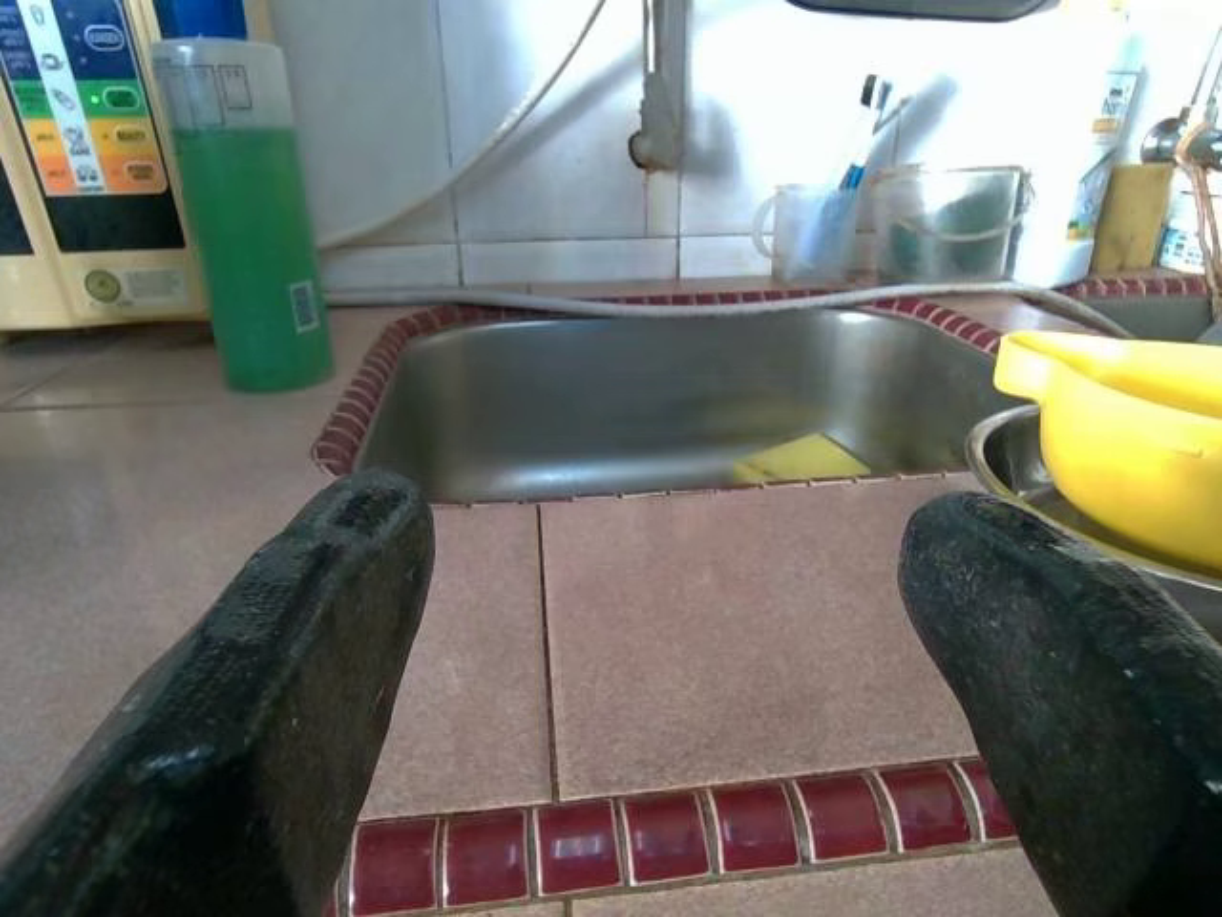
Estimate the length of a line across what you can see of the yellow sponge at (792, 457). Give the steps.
True size ≈ 9.2 cm
Edge pixels: (740, 461), (851, 454)
Size in pixels = √((851 - 740)² + (461 - 454)²) = 111 px
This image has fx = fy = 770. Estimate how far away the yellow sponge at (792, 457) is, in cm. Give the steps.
Depth = focal length × true size / size in pixels = 770 × 9.2 / 111 = 63.8 cm
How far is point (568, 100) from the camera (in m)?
0.619
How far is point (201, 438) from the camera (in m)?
0.369
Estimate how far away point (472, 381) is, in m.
0.588
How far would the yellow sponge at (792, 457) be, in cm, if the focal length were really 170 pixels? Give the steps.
Depth = focal length × true size / size in pixels = 170 × 9.2 / 111 = 14.1 cm
